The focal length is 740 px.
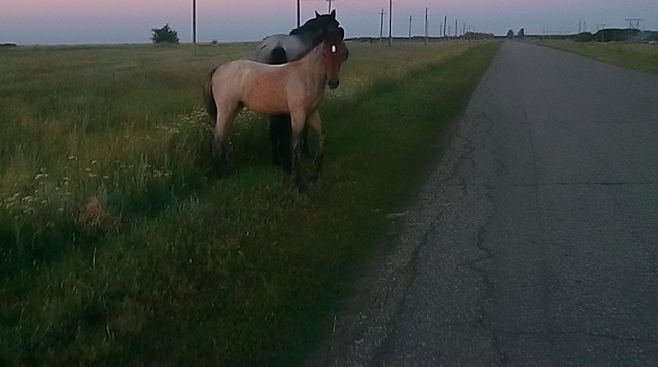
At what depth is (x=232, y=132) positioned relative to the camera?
36.1 feet

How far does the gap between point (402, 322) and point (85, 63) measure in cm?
4233

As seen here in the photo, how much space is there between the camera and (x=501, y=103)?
20074 millimetres

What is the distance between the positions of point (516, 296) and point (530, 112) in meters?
13.0

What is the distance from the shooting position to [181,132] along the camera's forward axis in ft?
34.3

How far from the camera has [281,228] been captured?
7.01m

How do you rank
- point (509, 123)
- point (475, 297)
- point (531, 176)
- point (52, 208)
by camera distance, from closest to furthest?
point (475, 297), point (52, 208), point (531, 176), point (509, 123)

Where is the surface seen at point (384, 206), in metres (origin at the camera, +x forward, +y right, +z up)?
(8.33, 0.62, -0.26)

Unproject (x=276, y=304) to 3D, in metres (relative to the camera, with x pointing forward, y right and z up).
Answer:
(5.11, -0.36, -0.84)

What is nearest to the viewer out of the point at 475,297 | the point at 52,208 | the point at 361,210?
the point at 475,297

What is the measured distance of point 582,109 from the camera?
59.7 ft

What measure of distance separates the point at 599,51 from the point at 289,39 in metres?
65.2

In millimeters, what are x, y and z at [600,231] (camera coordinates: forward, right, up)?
(7110, 2603, -458)

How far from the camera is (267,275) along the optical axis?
5.72 meters

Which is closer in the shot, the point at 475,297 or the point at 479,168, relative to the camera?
the point at 475,297

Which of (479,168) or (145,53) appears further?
(145,53)

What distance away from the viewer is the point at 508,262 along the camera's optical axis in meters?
6.22

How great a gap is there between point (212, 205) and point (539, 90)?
19.1 m

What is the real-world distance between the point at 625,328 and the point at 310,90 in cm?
507

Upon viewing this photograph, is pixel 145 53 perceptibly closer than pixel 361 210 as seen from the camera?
No

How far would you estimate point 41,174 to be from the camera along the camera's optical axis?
8049 mm

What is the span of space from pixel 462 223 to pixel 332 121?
293 inches

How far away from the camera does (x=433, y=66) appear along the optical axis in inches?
1496
